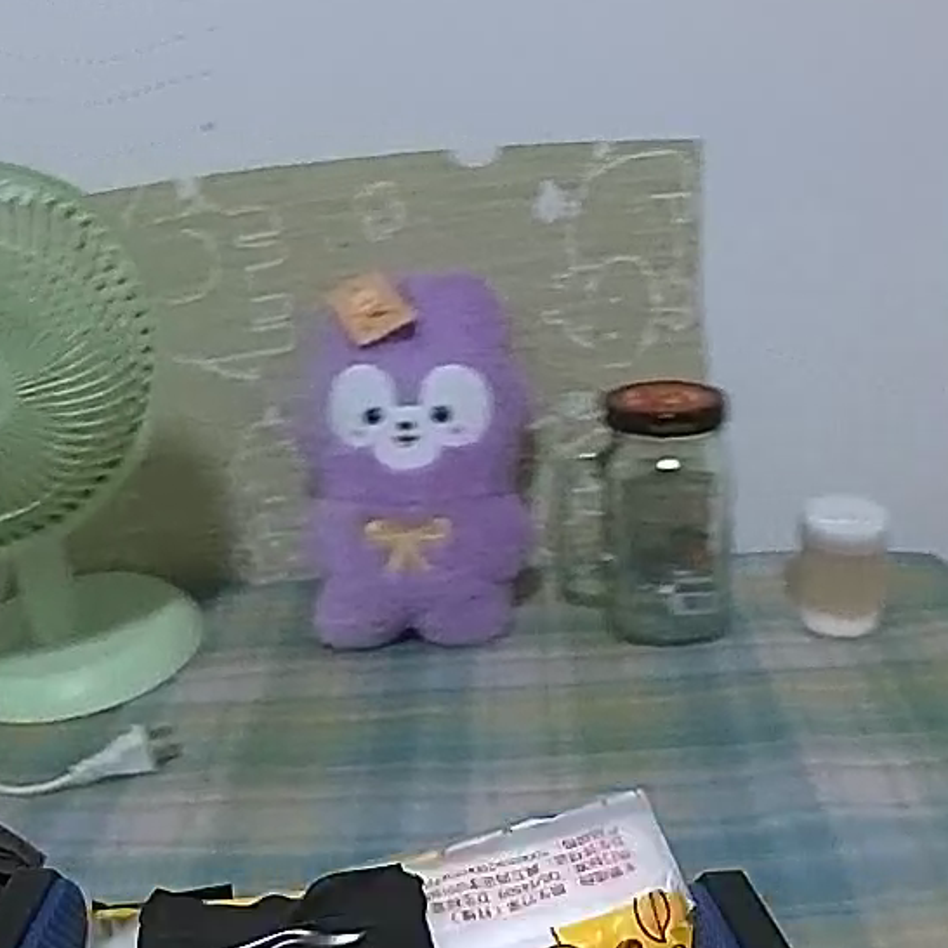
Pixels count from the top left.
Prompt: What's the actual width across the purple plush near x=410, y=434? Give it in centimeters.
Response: It measures about 12.2 centimeters.

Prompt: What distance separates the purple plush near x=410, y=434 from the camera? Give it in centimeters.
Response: 59.9 centimeters.

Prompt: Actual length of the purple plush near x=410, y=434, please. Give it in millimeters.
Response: around 217 millimeters

